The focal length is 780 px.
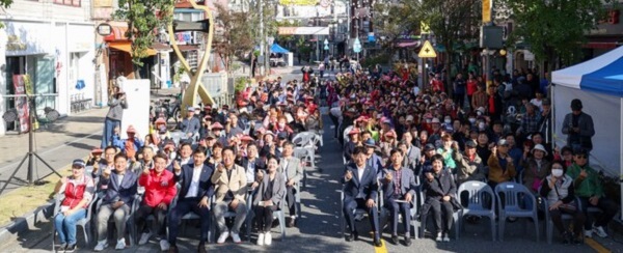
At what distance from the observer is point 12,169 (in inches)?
667

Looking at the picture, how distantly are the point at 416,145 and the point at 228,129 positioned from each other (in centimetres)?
387

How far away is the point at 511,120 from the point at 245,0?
3899 cm

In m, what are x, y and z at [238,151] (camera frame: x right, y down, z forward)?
(-1.20, 0.42, 12.70)

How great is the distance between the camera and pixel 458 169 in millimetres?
11930

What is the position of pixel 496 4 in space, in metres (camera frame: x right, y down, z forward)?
(5.78, -3.80, 24.23)

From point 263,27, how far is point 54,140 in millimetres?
30822

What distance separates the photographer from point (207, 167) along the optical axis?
35.5 ft

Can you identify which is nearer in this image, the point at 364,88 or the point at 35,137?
the point at 35,137

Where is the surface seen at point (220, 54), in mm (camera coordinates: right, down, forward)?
(-5472, -4346, 46812)

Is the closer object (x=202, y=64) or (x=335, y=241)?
(x=335, y=241)

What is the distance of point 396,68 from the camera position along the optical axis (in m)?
45.5

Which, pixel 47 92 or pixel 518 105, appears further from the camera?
pixel 47 92

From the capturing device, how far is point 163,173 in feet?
34.4

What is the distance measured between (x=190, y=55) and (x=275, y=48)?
58.7 ft

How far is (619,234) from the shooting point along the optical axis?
1061 cm

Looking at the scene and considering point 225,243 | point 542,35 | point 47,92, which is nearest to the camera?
point 225,243

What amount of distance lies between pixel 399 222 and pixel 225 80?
20.6 meters

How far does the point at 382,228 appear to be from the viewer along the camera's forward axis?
10.7 meters

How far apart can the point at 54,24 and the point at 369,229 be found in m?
20.6

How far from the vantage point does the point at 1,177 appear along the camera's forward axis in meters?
15.9

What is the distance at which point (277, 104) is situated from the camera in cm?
2131

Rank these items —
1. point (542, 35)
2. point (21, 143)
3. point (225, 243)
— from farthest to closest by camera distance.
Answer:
point (21, 143) → point (542, 35) → point (225, 243)
